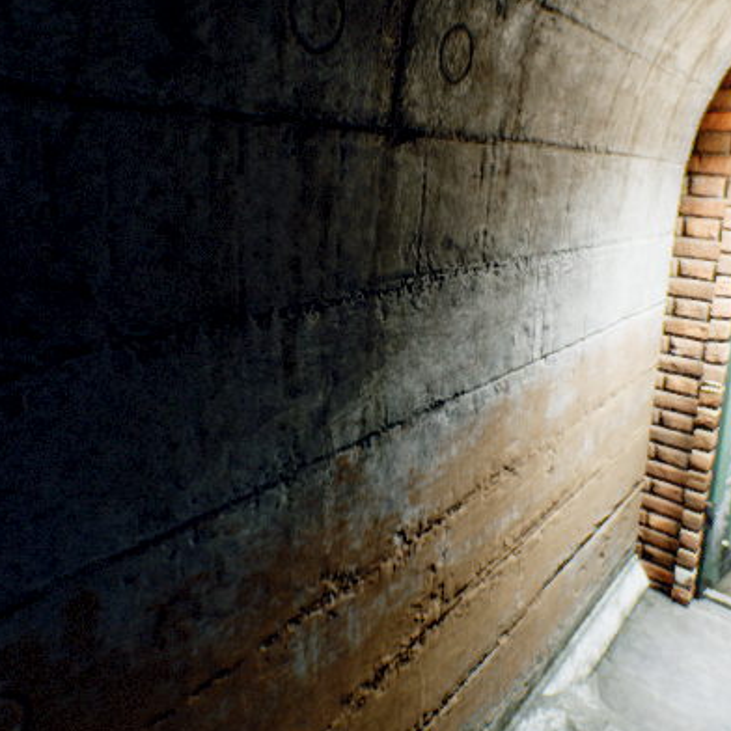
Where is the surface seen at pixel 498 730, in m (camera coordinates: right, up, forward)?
(0.50, -1.32, 2.29)

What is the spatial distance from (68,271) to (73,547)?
15.6 inches

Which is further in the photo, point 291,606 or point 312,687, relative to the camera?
point 312,687

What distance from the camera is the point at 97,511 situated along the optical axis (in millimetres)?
953

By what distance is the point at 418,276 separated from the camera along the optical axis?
1.36m

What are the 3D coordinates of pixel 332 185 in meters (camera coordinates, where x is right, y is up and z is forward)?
(-0.06, 0.34, 1.10)

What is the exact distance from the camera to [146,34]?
79 cm

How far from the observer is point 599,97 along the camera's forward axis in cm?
173

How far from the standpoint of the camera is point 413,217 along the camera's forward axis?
4.24 feet

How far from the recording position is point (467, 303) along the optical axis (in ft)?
5.02

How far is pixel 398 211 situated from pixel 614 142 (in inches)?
44.8

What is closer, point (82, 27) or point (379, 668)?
point (82, 27)

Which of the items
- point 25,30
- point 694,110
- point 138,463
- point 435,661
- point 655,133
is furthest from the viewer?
point 694,110

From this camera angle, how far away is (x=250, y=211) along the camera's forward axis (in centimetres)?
100

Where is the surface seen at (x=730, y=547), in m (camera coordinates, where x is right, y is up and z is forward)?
(2.02, -1.00, 3.18)

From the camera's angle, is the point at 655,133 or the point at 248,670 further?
the point at 655,133

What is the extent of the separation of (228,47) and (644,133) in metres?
1.80

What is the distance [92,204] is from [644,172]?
2.12m

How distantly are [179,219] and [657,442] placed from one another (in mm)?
2840

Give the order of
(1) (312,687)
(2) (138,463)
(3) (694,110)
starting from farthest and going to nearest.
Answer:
(3) (694,110) > (1) (312,687) > (2) (138,463)

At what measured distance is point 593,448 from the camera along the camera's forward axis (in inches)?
96.6

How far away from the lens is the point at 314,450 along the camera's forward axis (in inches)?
49.1

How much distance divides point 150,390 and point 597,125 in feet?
5.19
